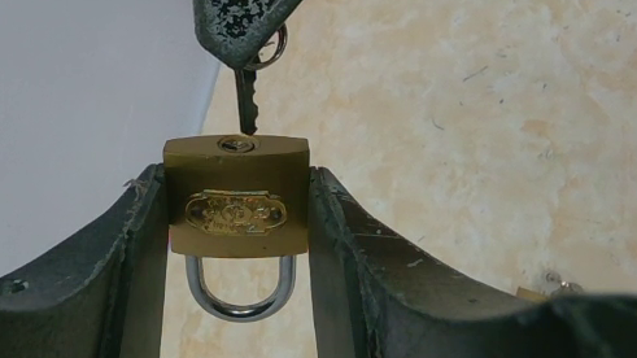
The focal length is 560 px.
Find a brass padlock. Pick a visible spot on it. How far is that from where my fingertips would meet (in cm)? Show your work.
Where the fingertips would meet: pixel (240, 183), depth ~ 14.9 cm
Brass padlock: pixel (236, 175), depth ~ 13.7 cm
Ahead = object depth - fingertip depth = 13.7 - 14.9 = -1.2 cm
Right of the fingertips ~ -0.1 cm
Down from the fingertips ~ -0.3 cm
Total distance = sqrt(ahead**2 + right**2 + down**2) = sqrt((-1.2)**2 + (-0.1)**2 + (-0.3)**2) = 1.2 cm
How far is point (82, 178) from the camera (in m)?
0.675
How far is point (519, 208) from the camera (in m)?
0.420
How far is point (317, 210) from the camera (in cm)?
11.7
